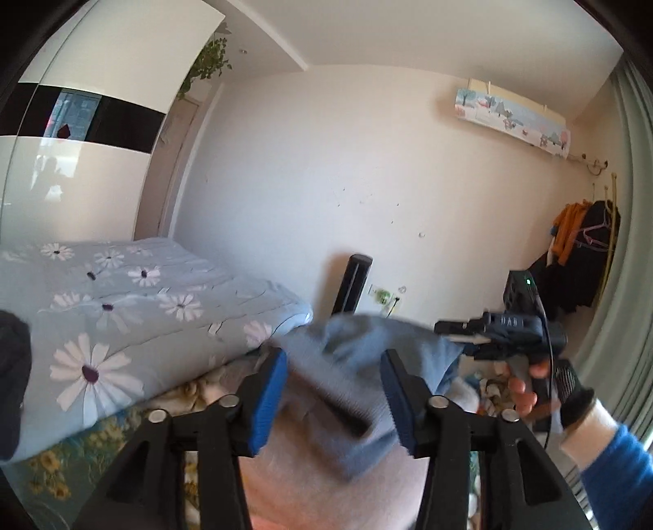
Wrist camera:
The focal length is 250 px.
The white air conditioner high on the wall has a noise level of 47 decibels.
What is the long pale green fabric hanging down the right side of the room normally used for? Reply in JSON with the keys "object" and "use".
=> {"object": "curtain", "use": "covering a window to block light and give privacy"}
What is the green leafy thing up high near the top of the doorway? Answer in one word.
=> Plant
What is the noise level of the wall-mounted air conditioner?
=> 47 decibels
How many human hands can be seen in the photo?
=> One hand
In the actual world, the spot seen at 353,285 is how far from the surface at 267,122? Answer in feet. Leave out the unit.
=> 5.7
Does the gap between the lens and the spot seen at 353,285 exceed 13 ft? True or false?
=> False
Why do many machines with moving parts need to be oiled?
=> Oil reduces friction between the moving parts, so they wear less and run cooler.
